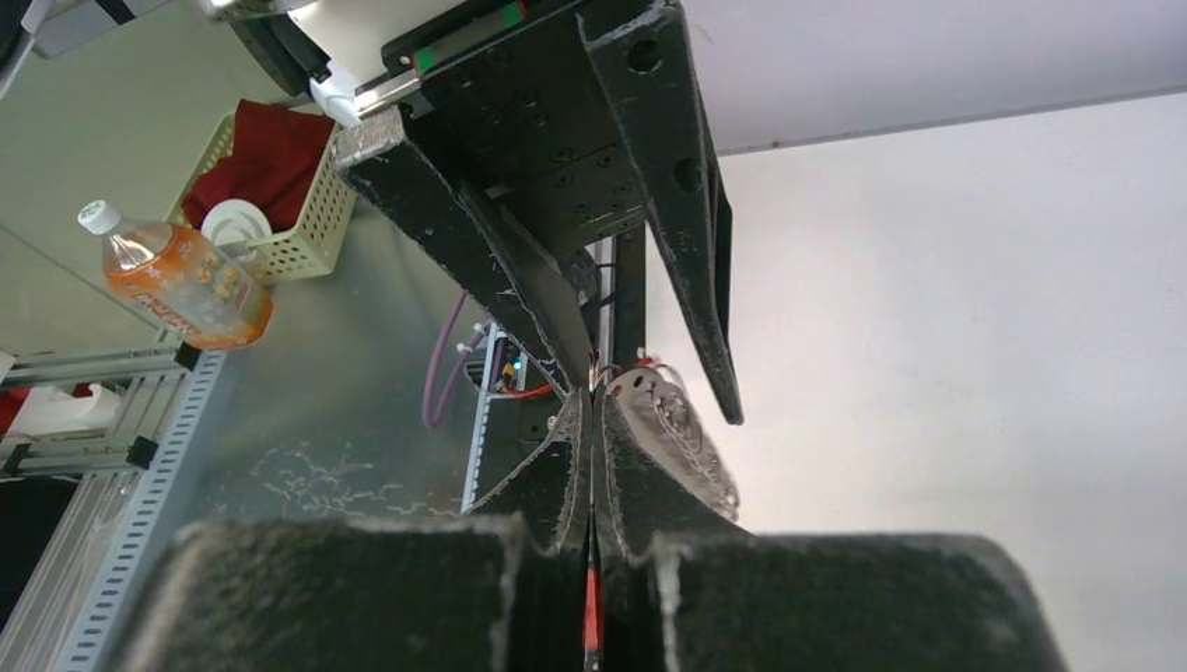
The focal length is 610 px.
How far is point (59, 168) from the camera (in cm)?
105.9
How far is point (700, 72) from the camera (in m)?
0.69
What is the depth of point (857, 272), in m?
0.58
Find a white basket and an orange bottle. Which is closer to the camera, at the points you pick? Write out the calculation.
White basket: at (298, 252), depth ~ 69.9 cm
Orange bottle: at (167, 269), depth ~ 59.1 cm
Depths: 59.1 < 69.9
Closer to the camera: orange bottle
